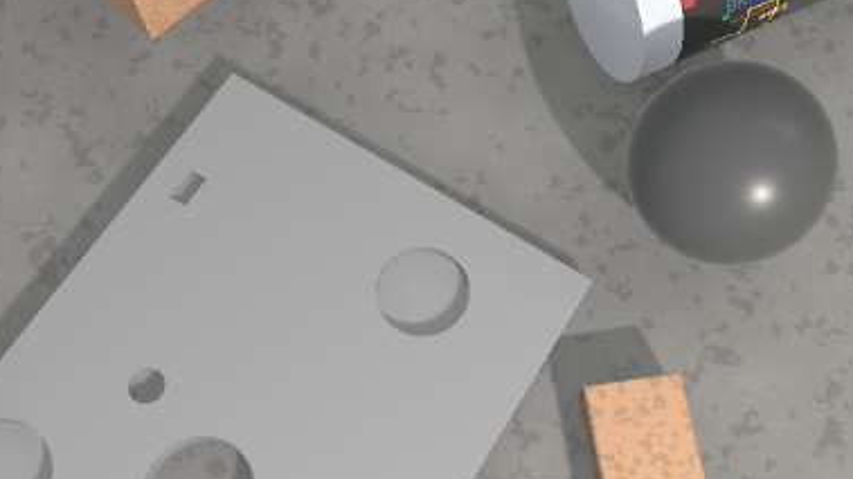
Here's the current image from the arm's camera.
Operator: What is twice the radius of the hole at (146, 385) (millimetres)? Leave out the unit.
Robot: 12
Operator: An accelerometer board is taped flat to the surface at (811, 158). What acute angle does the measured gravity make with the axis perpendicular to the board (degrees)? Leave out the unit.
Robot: 36
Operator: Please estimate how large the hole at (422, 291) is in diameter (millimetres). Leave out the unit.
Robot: 31
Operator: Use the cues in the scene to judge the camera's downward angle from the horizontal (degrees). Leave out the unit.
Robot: 69
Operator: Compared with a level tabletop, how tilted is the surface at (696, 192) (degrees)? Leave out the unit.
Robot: 52
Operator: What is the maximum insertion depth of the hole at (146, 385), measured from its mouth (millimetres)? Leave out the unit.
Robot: 6
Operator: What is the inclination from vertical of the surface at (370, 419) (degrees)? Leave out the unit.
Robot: 90
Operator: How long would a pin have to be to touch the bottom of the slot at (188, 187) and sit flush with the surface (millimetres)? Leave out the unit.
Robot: 4
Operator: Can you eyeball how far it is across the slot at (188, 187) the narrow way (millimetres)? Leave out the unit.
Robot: 7
